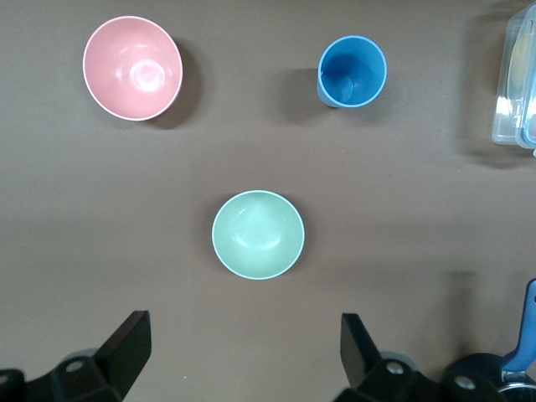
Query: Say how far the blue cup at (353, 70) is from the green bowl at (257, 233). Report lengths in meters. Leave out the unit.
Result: 0.286
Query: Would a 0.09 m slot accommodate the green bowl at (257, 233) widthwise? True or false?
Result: false
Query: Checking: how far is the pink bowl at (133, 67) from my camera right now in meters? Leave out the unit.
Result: 0.479
